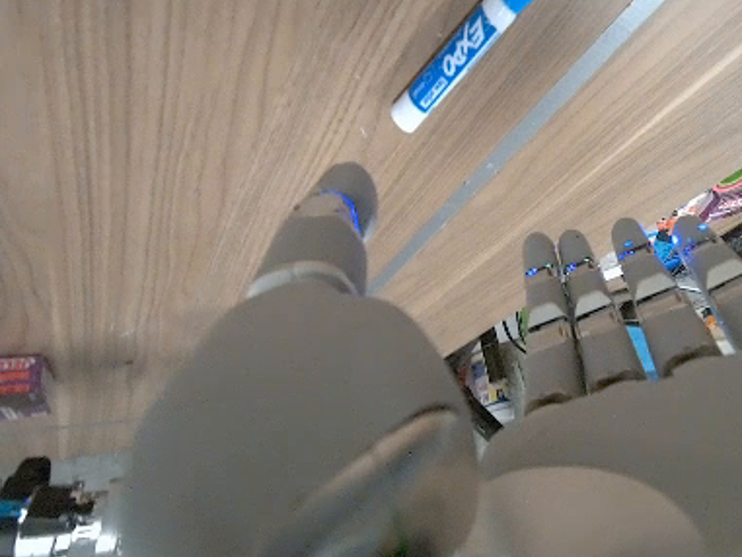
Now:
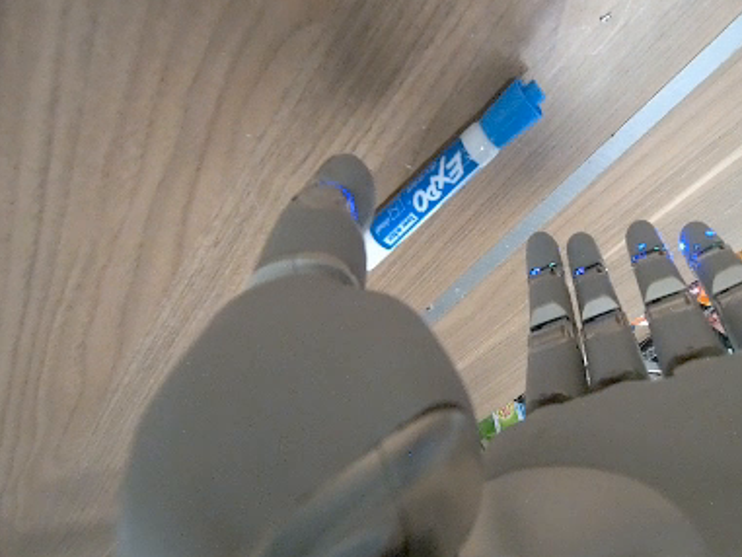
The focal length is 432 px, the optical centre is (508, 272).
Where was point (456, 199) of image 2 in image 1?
[482, 67]
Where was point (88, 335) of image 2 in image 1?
[201, 182]
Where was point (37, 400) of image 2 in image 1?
[169, 237]
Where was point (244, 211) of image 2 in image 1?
[308, 74]
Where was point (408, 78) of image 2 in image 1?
out of view
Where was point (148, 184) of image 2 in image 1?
[238, 45]
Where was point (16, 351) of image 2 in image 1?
[153, 191]
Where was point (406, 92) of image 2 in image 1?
out of view
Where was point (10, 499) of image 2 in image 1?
[154, 325]
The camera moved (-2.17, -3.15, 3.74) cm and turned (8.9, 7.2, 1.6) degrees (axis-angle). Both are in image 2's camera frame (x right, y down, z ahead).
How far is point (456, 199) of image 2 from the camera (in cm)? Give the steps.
Match in image 1: (482, 67)
Lens distortion: small, but non-square pixels can throw off triangulation
Depth ≈ 21.0 cm
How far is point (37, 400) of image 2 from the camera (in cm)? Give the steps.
Match in image 1: (169, 237)
Lens distortion: small, but non-square pixels can throw off triangulation
Depth ≈ 21.8 cm
